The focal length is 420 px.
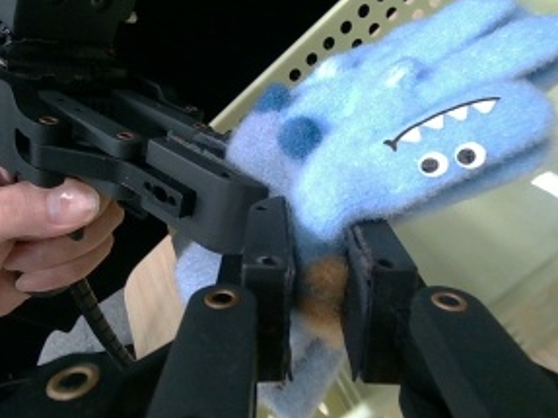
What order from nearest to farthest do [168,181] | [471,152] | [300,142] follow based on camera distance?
[471,152]
[300,142]
[168,181]

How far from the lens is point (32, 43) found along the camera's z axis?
0.156m

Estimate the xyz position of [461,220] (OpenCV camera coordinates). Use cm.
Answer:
(10.3, 0.6, 24.0)

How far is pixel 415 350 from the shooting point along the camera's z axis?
67 millimetres

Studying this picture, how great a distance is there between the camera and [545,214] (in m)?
0.216

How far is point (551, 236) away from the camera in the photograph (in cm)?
20.9

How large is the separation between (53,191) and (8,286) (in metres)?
0.083

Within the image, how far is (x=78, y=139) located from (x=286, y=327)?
9.6 cm

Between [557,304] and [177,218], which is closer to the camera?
[177,218]

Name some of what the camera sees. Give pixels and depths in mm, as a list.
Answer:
- glove [430, 113]: 88 mm

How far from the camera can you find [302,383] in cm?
9.3

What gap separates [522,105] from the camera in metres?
0.081

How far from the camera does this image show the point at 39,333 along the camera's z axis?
1.297 metres

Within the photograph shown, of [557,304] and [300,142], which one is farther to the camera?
[557,304]

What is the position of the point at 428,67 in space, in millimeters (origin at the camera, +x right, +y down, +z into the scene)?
(34, -33, 97)

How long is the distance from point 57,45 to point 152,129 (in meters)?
0.053

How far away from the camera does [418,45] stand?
10.0cm

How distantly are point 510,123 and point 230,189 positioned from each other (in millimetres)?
69
